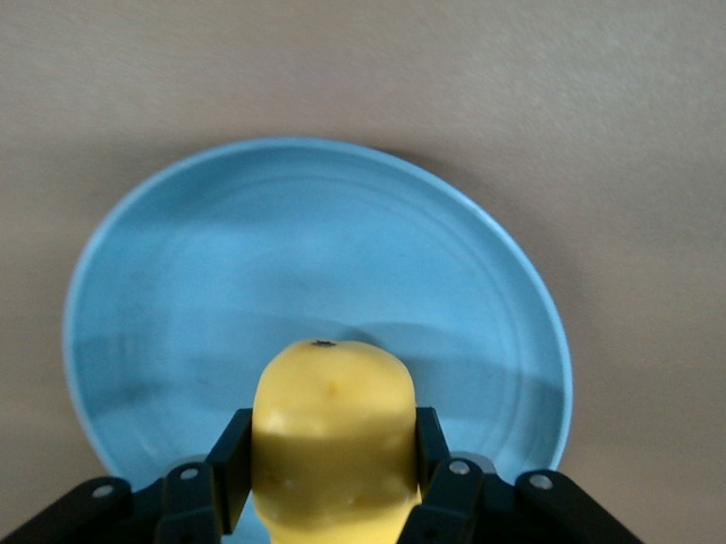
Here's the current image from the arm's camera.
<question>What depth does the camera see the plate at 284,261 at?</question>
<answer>Approx. 175 millimetres</answer>
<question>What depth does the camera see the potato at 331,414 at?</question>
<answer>Approx. 140 millimetres</answer>
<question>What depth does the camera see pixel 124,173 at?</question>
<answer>Approx. 179 millimetres</answer>
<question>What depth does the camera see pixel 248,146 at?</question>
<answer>Approx. 151 millimetres</answer>
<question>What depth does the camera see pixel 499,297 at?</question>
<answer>Approx. 162 millimetres</answer>
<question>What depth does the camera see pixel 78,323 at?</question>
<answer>Approx. 178 millimetres</answer>
